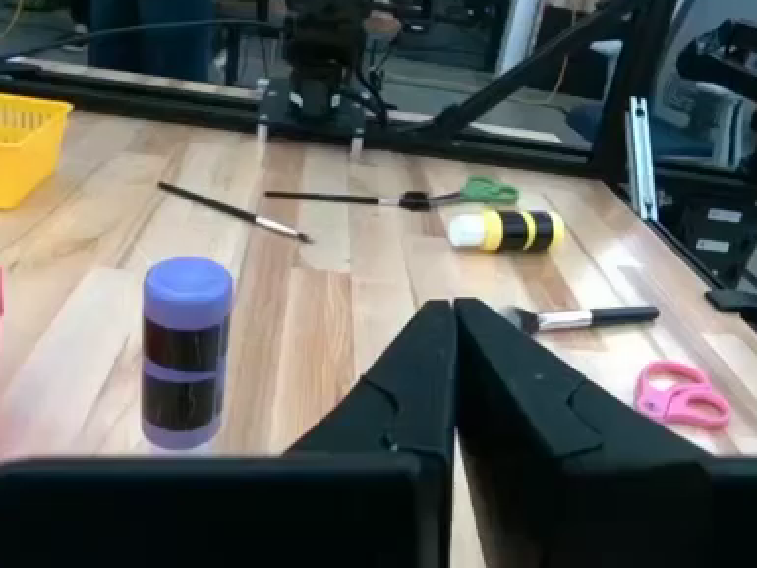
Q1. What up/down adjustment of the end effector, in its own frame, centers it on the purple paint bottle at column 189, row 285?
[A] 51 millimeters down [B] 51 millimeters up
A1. A

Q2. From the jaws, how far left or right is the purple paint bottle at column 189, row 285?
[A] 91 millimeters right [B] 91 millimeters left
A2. B

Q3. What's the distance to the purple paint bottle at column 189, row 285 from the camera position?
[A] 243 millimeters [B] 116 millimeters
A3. A

